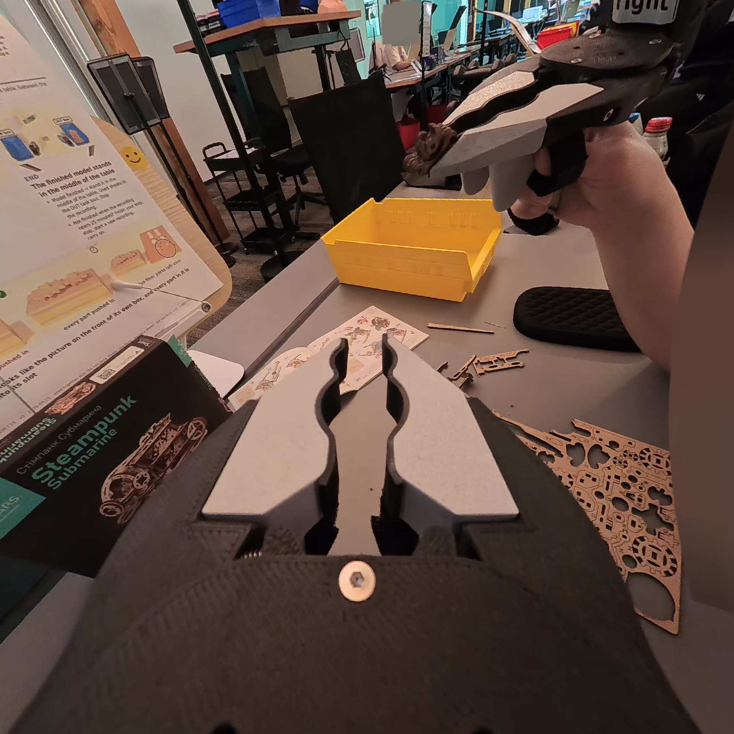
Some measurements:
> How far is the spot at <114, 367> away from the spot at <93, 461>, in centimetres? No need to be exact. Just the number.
8
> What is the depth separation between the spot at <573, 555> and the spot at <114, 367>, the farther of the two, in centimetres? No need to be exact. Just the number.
23
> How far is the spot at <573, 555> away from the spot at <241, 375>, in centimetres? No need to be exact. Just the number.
51
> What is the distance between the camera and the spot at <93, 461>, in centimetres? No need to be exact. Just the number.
27
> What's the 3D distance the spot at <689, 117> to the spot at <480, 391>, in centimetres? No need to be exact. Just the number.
185
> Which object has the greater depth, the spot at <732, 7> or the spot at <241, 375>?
spot at <732, 7>
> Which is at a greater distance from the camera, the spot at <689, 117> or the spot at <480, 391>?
spot at <689, 117>
